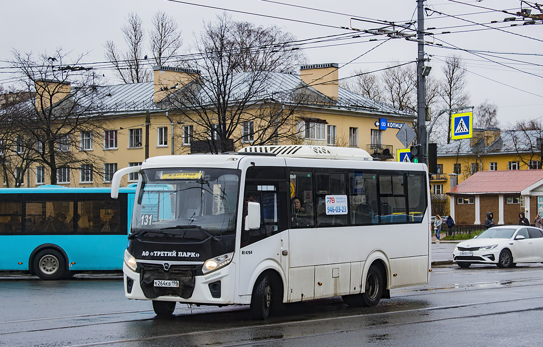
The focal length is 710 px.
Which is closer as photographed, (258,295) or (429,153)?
(258,295)

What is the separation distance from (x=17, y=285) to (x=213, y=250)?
890 centimetres

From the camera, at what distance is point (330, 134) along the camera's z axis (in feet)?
183

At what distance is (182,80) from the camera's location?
5150 centimetres

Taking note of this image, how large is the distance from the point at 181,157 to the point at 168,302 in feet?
7.72

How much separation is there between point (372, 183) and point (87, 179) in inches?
1900

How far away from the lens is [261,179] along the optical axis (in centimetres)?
1118

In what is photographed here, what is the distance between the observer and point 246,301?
10531 mm

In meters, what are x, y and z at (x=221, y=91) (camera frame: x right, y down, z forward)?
(-2.98, -4.97, 42.59)

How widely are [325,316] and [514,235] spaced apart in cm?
1413

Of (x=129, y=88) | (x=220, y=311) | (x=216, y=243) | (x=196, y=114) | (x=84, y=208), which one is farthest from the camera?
(x=129, y=88)

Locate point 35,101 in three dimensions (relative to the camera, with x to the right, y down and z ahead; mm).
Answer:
(-14103, -4305, 42250)

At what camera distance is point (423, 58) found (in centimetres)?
2117

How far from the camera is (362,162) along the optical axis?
13234mm

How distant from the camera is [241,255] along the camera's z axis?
10.5m

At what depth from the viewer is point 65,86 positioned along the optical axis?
51969mm

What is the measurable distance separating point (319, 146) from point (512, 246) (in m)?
12.9

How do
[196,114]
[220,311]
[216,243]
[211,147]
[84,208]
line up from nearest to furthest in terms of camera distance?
[216,243]
[220,311]
[84,208]
[211,147]
[196,114]

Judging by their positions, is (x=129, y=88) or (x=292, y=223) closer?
(x=292, y=223)

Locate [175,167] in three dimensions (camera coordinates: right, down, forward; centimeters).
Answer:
(-149, -9, 1101)

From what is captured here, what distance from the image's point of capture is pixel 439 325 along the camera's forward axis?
423 inches

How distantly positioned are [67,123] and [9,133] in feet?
11.2

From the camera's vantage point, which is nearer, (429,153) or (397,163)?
(397,163)
